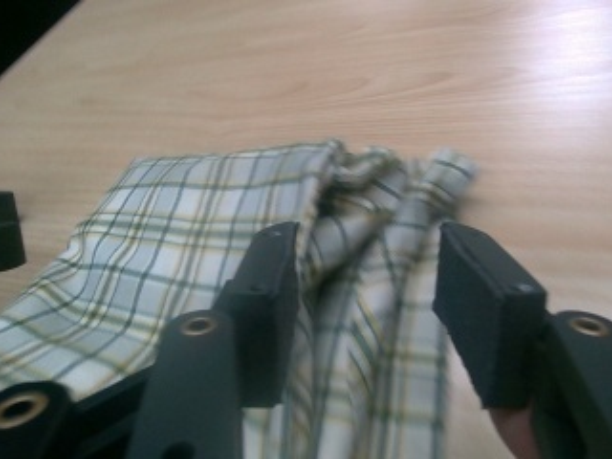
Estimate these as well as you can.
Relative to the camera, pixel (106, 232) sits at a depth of 226 millimetres.
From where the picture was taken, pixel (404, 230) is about 174 millimetres away.
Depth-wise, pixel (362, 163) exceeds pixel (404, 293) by 25 millimetres.
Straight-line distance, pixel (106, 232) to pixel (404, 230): 155 millimetres.
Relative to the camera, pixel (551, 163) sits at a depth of 177 millimetres.
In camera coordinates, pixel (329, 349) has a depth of 157 millimetres.
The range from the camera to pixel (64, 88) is 395 millimetres.
